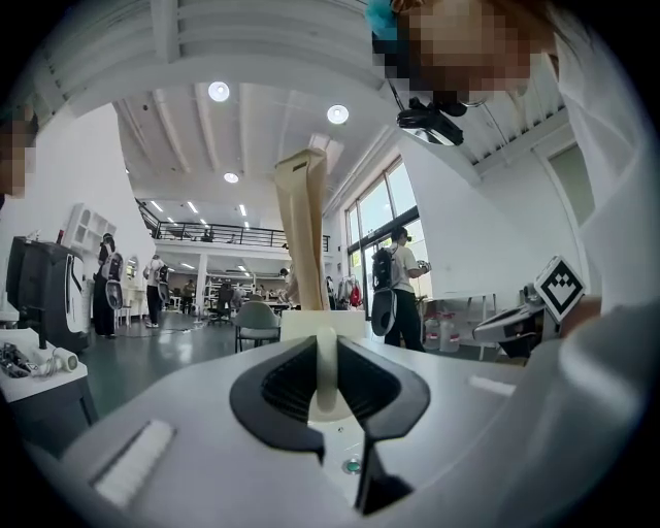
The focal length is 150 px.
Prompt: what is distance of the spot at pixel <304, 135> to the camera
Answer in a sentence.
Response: The z-distance from the camera to the spot at pixel <304, 135> is 14.7 feet.

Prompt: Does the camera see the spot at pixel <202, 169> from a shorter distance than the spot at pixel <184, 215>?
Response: yes

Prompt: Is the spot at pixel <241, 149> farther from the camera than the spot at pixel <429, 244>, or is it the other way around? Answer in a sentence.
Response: Between the spot at pixel <241, 149> and the spot at pixel <429, 244>, the object deeper in the scene is the spot at pixel <241, 149>.

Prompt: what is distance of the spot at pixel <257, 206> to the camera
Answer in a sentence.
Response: Seen from the camera, the spot at pixel <257, 206> lies at a depth of 22.4 feet.

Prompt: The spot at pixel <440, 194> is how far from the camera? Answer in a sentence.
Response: The estimated depth of the spot at pixel <440, 194> from the camera is 7.9 feet.

